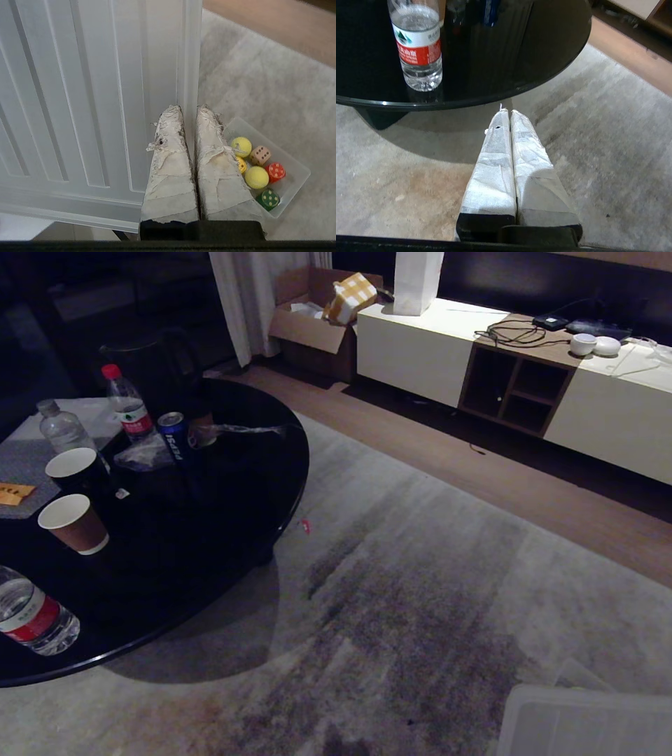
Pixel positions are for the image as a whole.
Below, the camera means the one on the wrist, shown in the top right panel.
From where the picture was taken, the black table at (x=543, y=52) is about 20.4 in away.
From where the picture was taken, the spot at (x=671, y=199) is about 34.4 in away.
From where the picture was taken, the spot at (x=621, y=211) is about 31.6 in away.
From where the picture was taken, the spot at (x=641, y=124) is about 42.3 in away.
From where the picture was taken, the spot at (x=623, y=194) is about 33.3 in away.
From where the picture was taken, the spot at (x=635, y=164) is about 36.8 in away.
